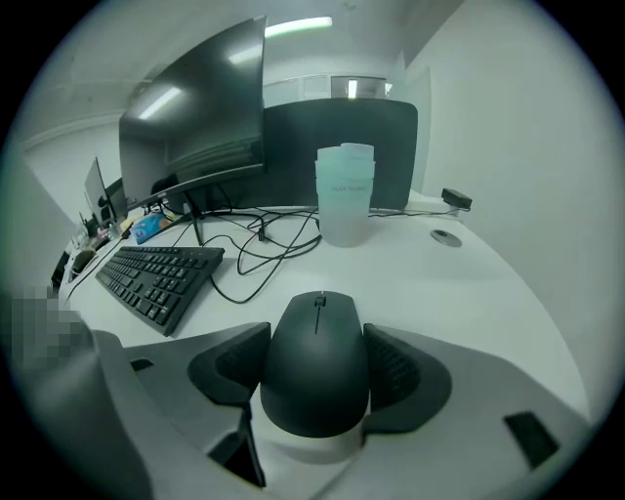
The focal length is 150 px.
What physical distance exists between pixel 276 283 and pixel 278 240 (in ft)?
0.34

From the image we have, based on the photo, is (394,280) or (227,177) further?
(227,177)

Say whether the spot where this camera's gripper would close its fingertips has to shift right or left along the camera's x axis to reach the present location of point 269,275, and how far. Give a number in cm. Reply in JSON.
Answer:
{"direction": "left", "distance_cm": 5.1}

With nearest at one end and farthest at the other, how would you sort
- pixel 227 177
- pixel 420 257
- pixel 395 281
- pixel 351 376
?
pixel 351 376 < pixel 395 281 < pixel 420 257 < pixel 227 177

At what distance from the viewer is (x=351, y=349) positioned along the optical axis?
0.08 m

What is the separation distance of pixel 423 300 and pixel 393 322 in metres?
0.05

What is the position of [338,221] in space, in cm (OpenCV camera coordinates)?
(3.4, -4.4, 21.0)

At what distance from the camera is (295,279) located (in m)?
0.18

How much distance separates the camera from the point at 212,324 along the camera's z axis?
125 millimetres

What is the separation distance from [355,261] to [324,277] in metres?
0.05

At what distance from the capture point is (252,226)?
1.012 ft

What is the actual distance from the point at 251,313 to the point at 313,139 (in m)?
0.36

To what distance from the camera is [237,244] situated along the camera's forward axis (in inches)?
9.90

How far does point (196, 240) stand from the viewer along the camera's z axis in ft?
0.91

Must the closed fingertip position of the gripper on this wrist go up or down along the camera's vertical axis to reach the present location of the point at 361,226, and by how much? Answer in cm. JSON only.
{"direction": "up", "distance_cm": 9.2}

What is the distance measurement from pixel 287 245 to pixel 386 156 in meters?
0.31

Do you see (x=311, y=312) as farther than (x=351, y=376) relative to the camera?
Yes

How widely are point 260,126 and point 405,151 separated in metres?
0.33

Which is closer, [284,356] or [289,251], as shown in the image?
[284,356]

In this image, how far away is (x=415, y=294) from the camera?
14.6cm

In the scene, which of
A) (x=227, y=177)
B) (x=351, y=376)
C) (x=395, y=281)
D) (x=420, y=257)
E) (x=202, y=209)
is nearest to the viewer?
(x=351, y=376)

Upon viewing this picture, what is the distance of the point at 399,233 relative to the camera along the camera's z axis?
0.850 feet

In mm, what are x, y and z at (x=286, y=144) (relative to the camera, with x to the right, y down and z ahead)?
(-64, -247, 292)

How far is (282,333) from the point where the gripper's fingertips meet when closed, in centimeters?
2.3

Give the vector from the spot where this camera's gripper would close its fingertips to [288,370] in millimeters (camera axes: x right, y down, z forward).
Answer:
(-7, 11, -40)

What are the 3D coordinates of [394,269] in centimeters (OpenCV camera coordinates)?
(10.6, 2.3, 18.3)

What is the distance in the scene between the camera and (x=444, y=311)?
0.12 m
